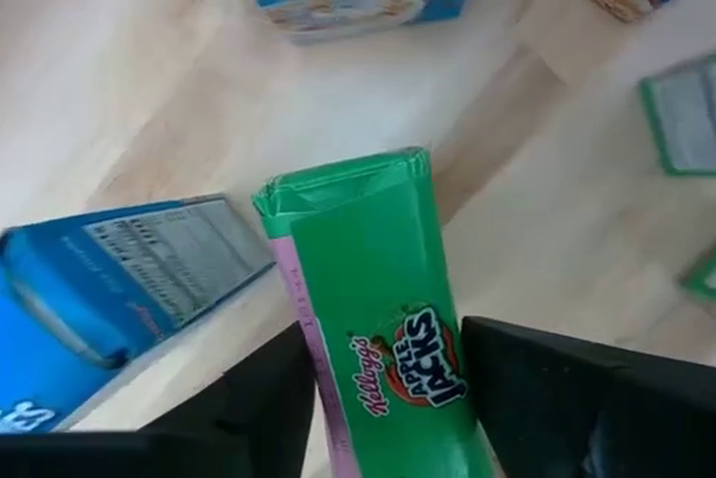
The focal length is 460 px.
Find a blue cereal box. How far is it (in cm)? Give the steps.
Position in the image: (90, 283)
Opposite edges: (0, 238), (107, 382)
Apparent size = √((107 - 0)² + (382 - 238)²) = 179 px
Physical size ≈ 3.8 cm
Depth = focal length × physical size / apparent size = 460 × 3.8 / 179 = 9.8 cm
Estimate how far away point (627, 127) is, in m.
0.192
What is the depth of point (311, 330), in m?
0.089
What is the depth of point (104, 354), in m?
0.100
